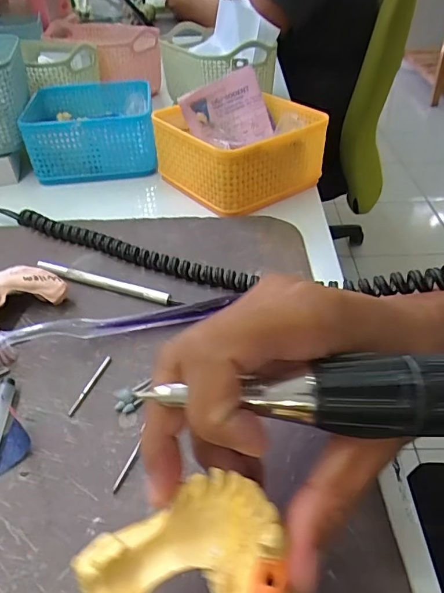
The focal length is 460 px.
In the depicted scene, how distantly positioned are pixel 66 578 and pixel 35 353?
139 millimetres

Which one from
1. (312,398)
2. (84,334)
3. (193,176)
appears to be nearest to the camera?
(312,398)

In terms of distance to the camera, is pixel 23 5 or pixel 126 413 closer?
pixel 126 413

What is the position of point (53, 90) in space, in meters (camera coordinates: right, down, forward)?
(-0.193, -0.236, 0.522)

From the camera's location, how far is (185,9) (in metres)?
1.048

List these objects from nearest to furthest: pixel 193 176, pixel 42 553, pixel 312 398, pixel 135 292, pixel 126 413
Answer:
1. pixel 312 398
2. pixel 42 553
3. pixel 126 413
4. pixel 135 292
5. pixel 193 176

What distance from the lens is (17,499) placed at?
21.5cm

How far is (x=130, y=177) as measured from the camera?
0.477 m

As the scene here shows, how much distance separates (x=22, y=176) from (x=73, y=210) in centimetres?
6.1

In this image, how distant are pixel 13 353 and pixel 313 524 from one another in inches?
8.49

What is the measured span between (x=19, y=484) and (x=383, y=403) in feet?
0.583

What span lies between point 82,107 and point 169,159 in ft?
0.542

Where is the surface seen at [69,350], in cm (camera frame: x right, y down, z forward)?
(-9.7, 3.4, 29.0)

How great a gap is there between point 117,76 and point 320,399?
0.639m

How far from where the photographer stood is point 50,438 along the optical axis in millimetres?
241

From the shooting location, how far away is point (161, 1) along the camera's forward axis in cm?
109.4

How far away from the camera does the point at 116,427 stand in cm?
24.5

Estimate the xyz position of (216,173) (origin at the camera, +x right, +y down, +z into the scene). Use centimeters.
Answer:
(-0.5, -10.5, 39.0)

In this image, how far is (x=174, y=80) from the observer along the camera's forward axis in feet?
2.008

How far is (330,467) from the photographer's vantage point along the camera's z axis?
0.155m

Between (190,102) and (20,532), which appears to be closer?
(20,532)

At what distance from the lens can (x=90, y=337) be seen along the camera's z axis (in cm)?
29.0

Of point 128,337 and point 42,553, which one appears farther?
point 128,337
